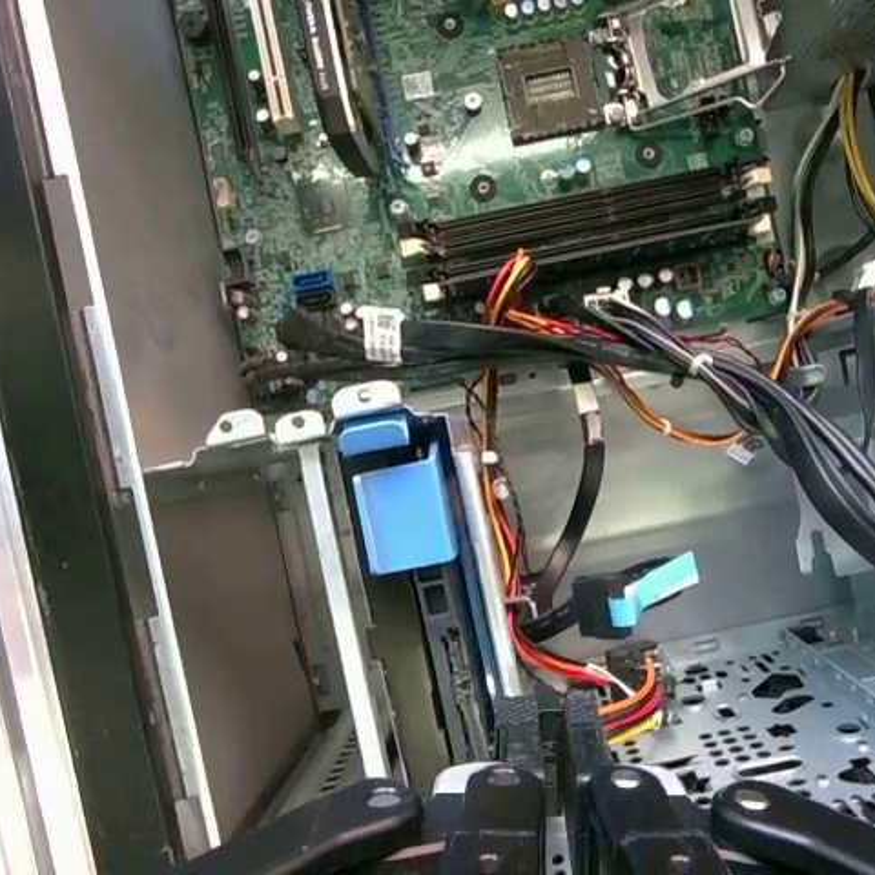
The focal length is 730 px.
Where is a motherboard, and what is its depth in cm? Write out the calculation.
Position in the image: (392, 144)
Edges: (210, 181), (769, 176)
Apparent size = √((769 − 210)² + (181 − 176)²) = 559 px
True size ≈ 24.1 cm
Depth = focal length × true size / apparent size = 730 × 24.1 / 559 = 31.5 cm
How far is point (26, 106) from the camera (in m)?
0.169
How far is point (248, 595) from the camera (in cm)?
28.1
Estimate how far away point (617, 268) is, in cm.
31.5
